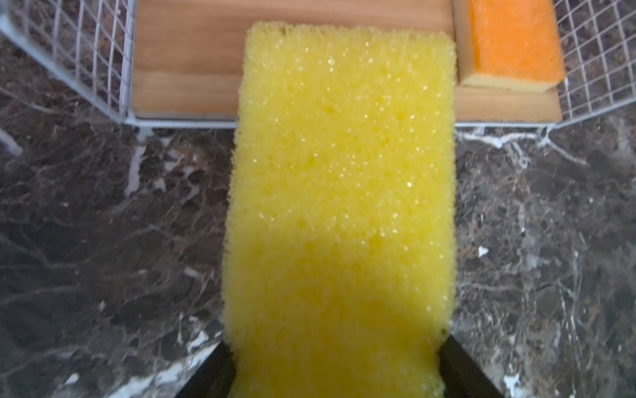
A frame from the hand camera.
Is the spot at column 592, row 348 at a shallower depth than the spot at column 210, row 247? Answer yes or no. No
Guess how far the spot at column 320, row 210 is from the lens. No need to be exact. Maybe 0.08 m.
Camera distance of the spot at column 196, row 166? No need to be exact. That's 0.17 m.
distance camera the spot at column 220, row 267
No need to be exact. Looks like 0.16 m.
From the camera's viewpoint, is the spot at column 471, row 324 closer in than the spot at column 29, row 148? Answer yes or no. No
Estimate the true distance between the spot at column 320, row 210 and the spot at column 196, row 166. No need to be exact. roughly 0.11 m
